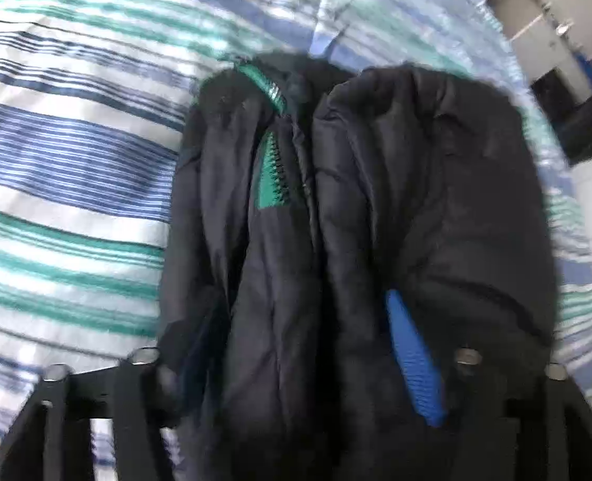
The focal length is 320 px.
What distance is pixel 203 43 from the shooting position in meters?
0.23

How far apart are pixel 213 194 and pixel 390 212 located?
86 mm

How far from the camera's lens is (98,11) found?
18.9 cm

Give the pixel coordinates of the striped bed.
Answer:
(18, 156)

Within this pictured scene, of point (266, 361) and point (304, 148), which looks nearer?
point (266, 361)

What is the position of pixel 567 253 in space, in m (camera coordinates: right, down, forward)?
(0.564, 0.044, 0.501)

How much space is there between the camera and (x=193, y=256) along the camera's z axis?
0.15 m

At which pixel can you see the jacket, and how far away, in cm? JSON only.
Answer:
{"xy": [359, 204], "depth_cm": 14.2}

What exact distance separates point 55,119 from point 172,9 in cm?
15.5

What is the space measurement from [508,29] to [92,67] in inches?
77.70

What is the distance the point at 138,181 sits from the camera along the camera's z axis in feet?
0.60

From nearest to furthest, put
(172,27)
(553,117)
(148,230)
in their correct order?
1. (148,230)
2. (172,27)
3. (553,117)

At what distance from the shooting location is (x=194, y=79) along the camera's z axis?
0.724 ft

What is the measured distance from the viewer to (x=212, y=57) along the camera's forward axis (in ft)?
0.77

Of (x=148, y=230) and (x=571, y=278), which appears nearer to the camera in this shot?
(x=148, y=230)

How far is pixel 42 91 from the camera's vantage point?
6.24 inches

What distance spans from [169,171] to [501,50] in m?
1.11

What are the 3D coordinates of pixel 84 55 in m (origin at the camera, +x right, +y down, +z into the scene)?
(-0.165, -0.136, 0.178)

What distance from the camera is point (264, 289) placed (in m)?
0.12
